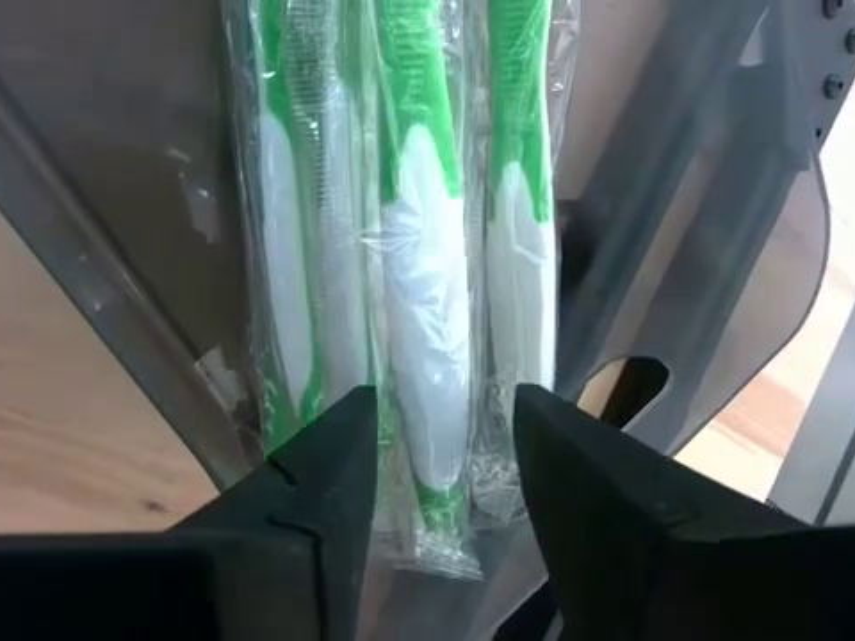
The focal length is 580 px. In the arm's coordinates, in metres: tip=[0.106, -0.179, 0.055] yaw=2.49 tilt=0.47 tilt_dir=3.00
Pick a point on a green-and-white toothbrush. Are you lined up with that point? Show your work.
Green-and-white toothbrush: at (421, 305)
Spot straight below the gripper: (459, 414)
Gap right in the image ≈ -0.011 m
Gap up in the image ≈ 0.022 m
Image right, in the arm's axes = (cos(yaw), sin(yaw)) = (cos(2.49), sin(2.49)) = (-0.795, 0.606)
Image up, in the arm's axes = (-sin(yaw), cos(yaw)) = (-0.606, -0.795)
Move = gap right × image right + gap up × image up = -0.011 × (-0.795, 0.606) + 0.022 × (-0.606, -0.795) = (-0.005, -0.024) m
Goal = tip + move = (0.106, -0.179) + (-0.005, -0.024) = (0.101, -0.203) m
Length of the move = √((-0.005)² + (-0.024)²) = 0.025 m
Lined up (within 0.02 m)? 0.025 ≥ 0.02, so no
